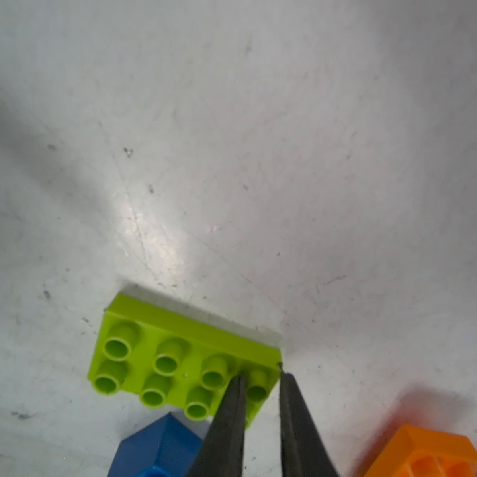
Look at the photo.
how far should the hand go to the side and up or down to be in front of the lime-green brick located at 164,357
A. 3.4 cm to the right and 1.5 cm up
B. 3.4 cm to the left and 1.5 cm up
B
